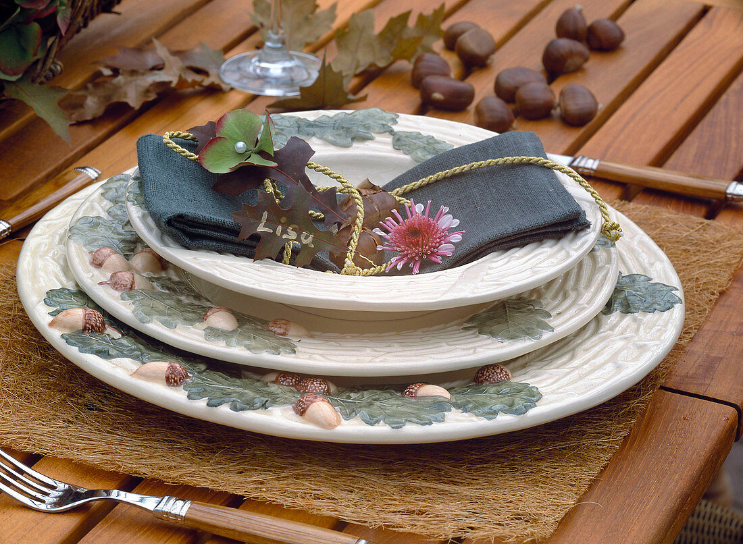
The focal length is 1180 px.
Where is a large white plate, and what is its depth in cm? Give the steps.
Position in the image: (548, 366)
Opposite edges: (40, 330), (651, 366)
Apparent size = sqrt((651 - 40)**2 + (366 - 330)**2) = 612 px
True size ~ 27.2 cm
Depth = focal length * true size / apparent size = 1180 * 27.2 / 612 = 52.4 cm
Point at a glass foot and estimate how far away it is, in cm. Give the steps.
Position in the image: (270, 72)
Opposite edges: (219, 73), (319, 69)
Apparent size = sqrt((319 - 219)**2 + (73 - 69)**2) = 100 px
True size ~ 7.2 cm
Depth = focal length * true size / apparent size = 1180 * 7.2 / 100 = 85.0 cm
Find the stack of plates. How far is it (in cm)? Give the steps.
Position in the image: (357, 316)
Opposite edges: (23, 298), (678, 329)
Apparent size = sqrt((678 - 23)**2 + (329 - 298)**2) = 656 px
True size ~ 29.1 cm
Depth = focal length * true size / apparent size = 1180 * 29.1 / 656 = 52.3 cm
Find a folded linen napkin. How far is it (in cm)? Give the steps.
Position in the image: (467, 199)
Opposite edges: (144, 199), (582, 210)
Apparent size = sqrt((582 - 144)**2 + (210 - 199)**2) = 438 px
True size ~ 21.0 cm
Depth = focal length * true size / apparent size = 1180 * 21.0 / 438 = 56.6 cm
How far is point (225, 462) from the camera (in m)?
0.504
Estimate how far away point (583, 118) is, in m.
0.807
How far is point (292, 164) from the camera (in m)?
0.564
